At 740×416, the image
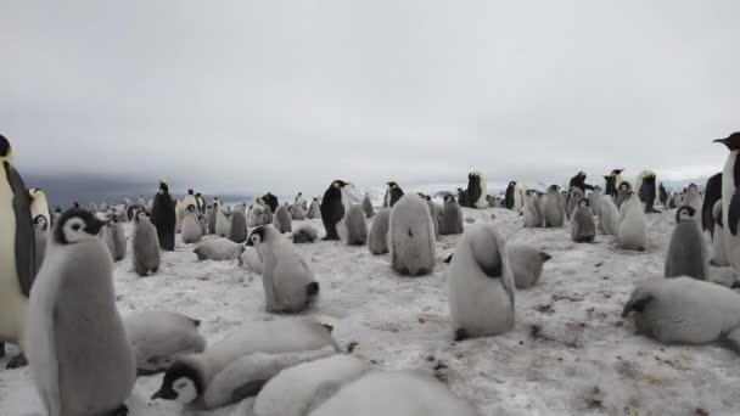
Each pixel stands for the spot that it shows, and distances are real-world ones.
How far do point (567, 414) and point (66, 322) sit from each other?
2.79 metres

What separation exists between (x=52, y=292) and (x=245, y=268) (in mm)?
5207

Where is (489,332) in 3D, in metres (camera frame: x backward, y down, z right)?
(-3.75, 1.06, 1.02)

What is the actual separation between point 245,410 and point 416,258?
4.08 meters

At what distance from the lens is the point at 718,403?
102 inches

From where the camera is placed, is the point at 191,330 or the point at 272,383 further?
the point at 191,330

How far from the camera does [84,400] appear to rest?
7.84ft

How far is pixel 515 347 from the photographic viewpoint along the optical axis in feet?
11.5

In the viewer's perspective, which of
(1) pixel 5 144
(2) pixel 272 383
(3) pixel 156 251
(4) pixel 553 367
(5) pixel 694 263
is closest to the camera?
(2) pixel 272 383

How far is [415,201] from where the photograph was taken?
6363mm

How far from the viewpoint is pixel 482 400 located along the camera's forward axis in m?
2.69

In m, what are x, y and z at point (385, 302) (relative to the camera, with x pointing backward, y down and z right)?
(-5.11, 1.09, 0.18)

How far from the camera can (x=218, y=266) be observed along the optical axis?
7832 mm

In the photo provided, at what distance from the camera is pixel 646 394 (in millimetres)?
2682

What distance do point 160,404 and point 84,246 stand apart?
1.16 metres

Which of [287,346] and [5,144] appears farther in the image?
[5,144]

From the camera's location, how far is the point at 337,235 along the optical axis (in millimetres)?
11094

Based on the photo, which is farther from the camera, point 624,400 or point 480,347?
point 480,347

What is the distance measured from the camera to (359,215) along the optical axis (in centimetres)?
974

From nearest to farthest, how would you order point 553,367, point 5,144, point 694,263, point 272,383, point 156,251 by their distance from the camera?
point 272,383, point 553,367, point 5,144, point 694,263, point 156,251

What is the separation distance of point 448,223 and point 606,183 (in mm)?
11792

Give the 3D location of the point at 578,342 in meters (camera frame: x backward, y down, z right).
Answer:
(-3.54, 1.08, 1.68)

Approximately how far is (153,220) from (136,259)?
3.60 meters
